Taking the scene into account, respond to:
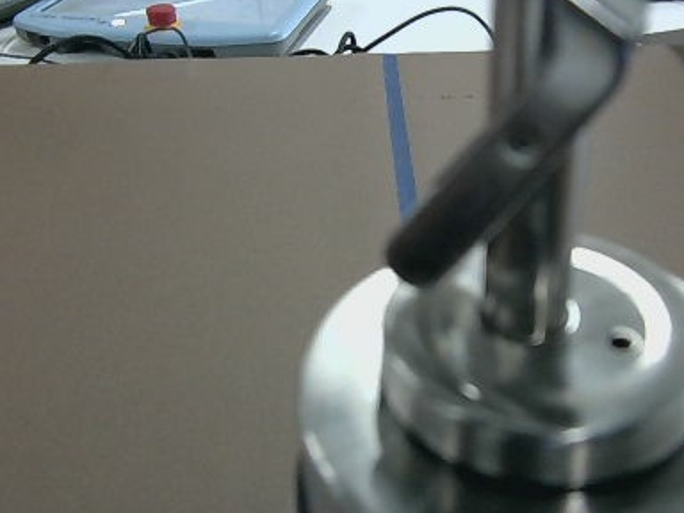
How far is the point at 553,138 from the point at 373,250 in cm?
24.9

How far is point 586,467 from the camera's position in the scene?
0.486ft

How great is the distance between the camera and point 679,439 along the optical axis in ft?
0.506

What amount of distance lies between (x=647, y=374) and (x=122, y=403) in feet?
0.717

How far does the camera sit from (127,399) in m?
0.321

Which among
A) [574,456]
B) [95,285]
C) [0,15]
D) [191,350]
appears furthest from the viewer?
[0,15]

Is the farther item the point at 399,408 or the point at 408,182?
the point at 408,182

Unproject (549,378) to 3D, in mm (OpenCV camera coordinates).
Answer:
(39, 23, 154)

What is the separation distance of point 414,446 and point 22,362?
226 millimetres

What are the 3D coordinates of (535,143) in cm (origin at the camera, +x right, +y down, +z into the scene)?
(3.4, -2.0, 14.4)

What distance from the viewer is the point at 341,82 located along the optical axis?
54.8 centimetres

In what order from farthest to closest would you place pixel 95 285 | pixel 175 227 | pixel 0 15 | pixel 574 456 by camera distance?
1. pixel 0 15
2. pixel 175 227
3. pixel 95 285
4. pixel 574 456

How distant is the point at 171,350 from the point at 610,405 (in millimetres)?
225

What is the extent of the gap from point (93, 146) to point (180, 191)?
0.078 m

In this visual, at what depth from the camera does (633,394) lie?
0.151 metres

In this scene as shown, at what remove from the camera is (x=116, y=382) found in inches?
12.96

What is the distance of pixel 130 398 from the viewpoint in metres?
0.322

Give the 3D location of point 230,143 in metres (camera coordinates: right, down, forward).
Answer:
(-0.064, -0.066, 0.483)

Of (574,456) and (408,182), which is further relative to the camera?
(408,182)

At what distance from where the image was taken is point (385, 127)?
1.615ft

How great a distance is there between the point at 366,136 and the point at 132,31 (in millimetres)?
440

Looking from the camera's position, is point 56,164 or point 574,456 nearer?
point 574,456

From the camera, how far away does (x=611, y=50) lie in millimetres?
141
